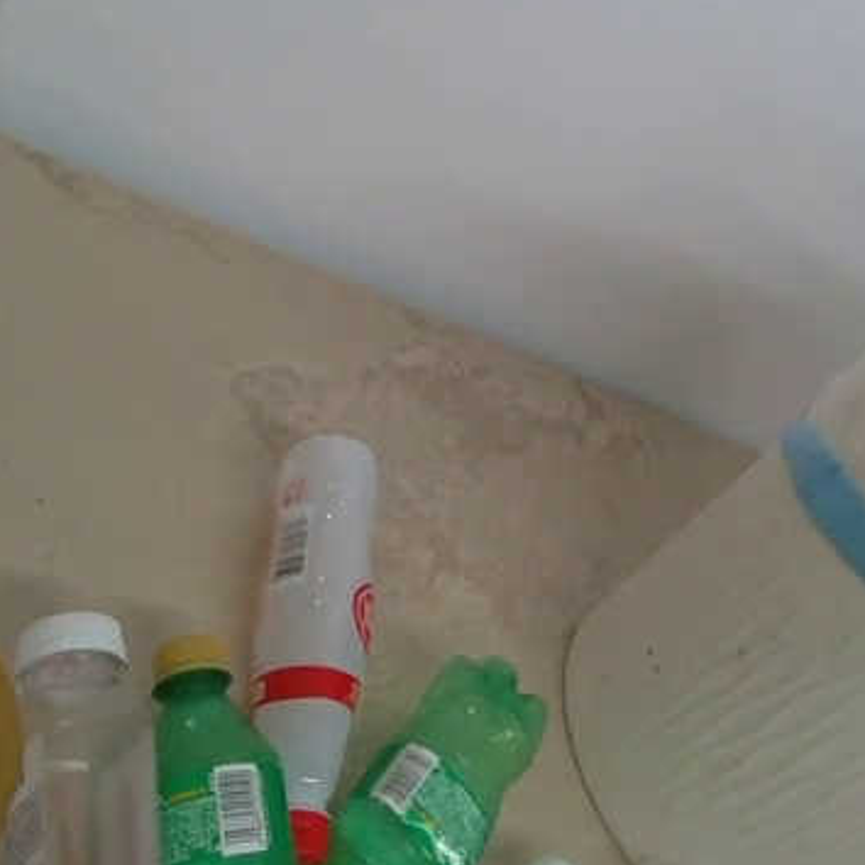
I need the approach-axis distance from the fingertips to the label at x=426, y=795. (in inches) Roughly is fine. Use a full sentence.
To be level with the label at x=426, y=795, the gripper must still advance 8 in.
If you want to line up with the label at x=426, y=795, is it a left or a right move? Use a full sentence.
To center on the label at x=426, y=795, the arm must translate left.
